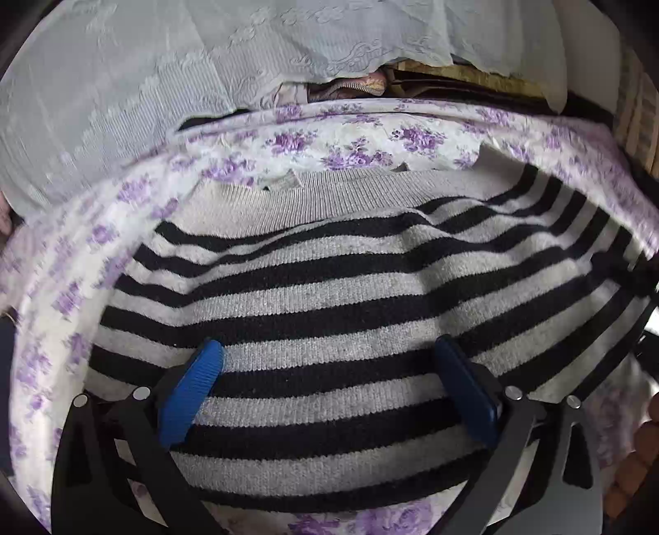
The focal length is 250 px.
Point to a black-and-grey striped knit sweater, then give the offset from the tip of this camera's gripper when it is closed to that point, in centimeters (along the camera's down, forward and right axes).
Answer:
[330,288], offset (-2.6, -0.8, 0.2)

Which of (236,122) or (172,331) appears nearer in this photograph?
(172,331)

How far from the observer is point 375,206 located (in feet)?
0.629

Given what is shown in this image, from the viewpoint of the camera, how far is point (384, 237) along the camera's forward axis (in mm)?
147

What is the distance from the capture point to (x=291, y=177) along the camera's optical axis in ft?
0.753

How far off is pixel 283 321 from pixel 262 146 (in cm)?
26.3

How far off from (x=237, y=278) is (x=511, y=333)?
0.468 ft

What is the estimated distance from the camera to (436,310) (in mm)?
112

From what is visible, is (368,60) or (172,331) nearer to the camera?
(172,331)

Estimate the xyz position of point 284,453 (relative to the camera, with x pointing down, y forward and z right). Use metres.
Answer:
(0.069, 0.076, -0.016)

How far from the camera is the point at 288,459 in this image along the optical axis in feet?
0.246

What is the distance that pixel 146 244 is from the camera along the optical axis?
15.9cm

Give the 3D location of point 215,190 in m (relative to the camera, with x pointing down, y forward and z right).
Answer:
(-0.069, 0.195, -0.096)

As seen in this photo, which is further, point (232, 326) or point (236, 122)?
point (236, 122)

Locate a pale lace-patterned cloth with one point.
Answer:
[165, 82]

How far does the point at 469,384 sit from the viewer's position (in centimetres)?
7.1

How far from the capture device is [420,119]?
27.6cm

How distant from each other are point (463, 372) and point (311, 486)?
71mm

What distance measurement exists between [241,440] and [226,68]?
566mm
